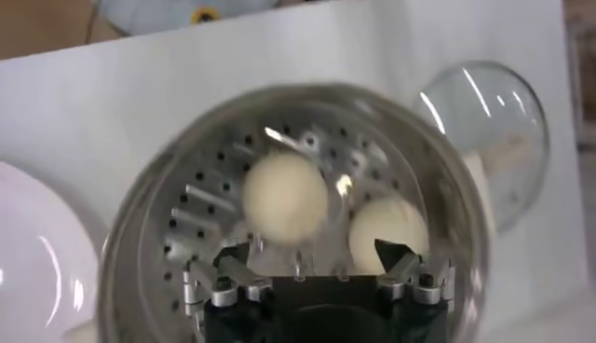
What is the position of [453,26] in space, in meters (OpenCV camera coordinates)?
(0.246, -0.240, 0.486)

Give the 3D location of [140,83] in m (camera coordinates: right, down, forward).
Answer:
(-0.198, -0.116, 0.377)

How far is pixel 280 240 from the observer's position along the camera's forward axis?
0.249 m

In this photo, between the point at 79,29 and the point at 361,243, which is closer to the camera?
the point at 361,243

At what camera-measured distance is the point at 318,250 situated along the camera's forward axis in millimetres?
297

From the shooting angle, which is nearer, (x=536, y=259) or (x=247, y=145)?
(x=247, y=145)

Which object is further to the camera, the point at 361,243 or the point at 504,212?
the point at 504,212

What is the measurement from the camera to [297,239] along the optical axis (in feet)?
0.824

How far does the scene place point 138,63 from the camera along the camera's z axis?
374 millimetres

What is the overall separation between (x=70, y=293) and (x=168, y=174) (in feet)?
0.829

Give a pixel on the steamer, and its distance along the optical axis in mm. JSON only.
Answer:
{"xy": [148, 269], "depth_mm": 255}

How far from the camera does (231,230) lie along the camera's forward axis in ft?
0.900

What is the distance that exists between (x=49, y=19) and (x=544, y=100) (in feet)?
4.536

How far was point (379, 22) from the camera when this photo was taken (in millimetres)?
453

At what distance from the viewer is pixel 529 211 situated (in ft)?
1.798

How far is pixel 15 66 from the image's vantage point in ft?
1.128

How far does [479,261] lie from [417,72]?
320 mm

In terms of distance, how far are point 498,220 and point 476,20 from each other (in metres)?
0.337
